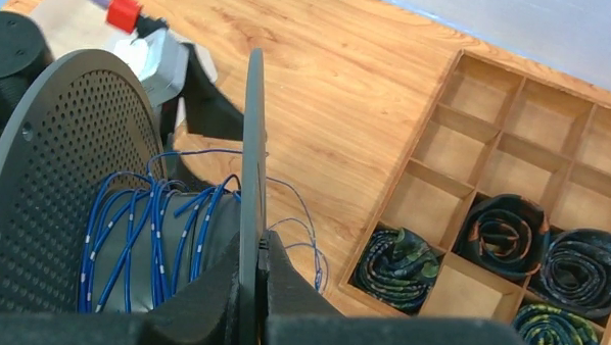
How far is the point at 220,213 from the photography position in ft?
0.515

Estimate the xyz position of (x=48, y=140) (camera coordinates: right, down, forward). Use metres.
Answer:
(-0.077, -0.010, 0.127)

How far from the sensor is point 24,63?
0.832 ft

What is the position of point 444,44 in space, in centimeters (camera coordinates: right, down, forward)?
(19.9, -18.4, 64.7)

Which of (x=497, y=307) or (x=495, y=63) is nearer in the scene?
(x=497, y=307)

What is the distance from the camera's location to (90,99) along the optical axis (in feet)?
0.495

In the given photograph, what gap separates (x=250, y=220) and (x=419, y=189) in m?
0.485

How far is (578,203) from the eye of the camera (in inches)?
21.65

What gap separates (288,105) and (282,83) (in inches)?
1.51

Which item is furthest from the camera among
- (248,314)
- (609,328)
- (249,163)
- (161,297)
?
(609,328)

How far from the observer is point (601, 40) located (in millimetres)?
554

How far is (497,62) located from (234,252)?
55.3cm

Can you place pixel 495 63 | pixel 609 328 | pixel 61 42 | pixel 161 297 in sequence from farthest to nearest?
pixel 61 42 > pixel 495 63 > pixel 609 328 > pixel 161 297

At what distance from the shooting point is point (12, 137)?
11.2 cm

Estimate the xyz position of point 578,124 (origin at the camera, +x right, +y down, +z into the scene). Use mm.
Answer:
(338, -60, 566)

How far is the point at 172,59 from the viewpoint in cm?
27.9

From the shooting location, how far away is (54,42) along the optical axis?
68.3 cm

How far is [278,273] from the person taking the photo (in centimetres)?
10.1

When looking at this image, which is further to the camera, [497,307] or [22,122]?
[497,307]

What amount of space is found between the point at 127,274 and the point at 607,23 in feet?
1.971

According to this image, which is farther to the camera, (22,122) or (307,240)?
(307,240)

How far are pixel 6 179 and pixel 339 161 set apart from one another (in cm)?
49.5

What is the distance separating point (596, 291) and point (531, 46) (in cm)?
32.7
